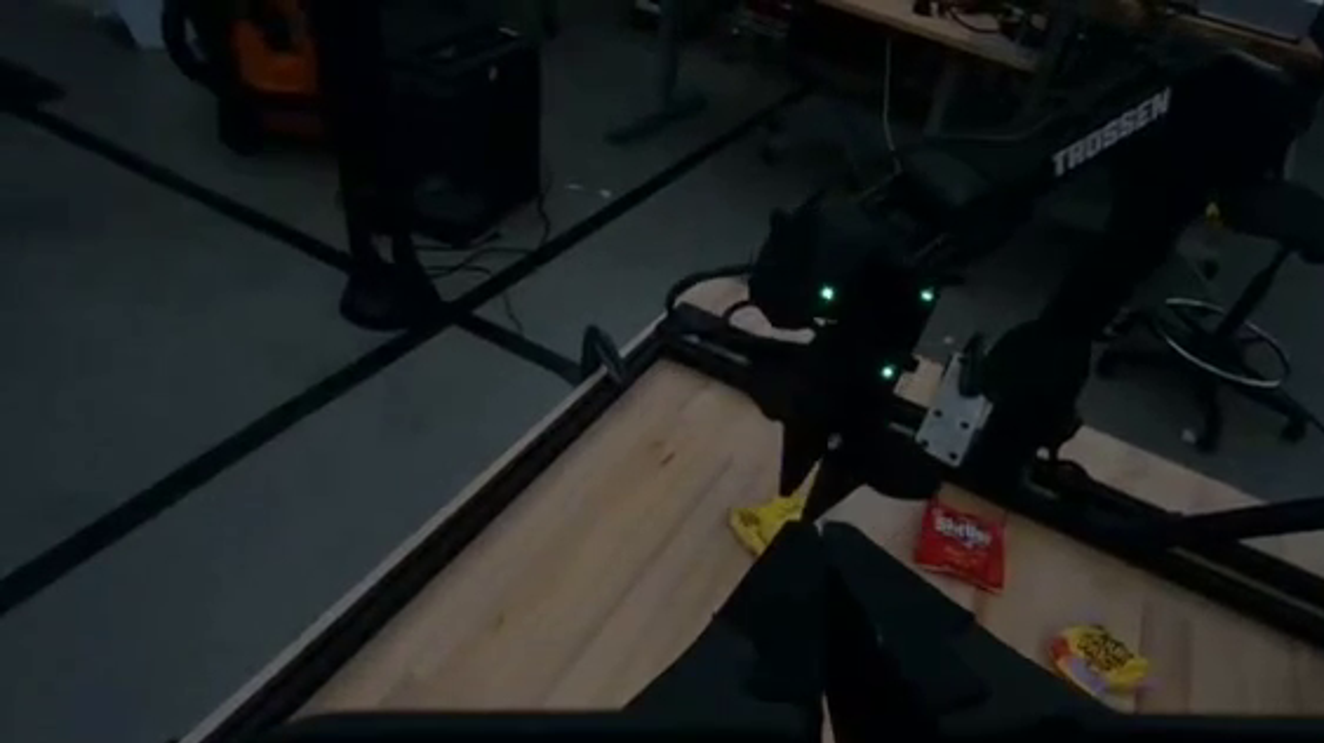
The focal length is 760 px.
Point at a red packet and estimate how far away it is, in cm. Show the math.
Location: (958, 551)
Edges: (920, 532), (1002, 559)
Span in the image = √((1002 - 920)² + (559 - 532)²) = 86 px
Physical span ≈ 7.9 cm
Depth = focal length × physical span / span in the image = 760 × 7.9 / 86 = 69.8 cm
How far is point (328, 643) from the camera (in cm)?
51.4
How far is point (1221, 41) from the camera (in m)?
2.20
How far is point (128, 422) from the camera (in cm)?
163.0
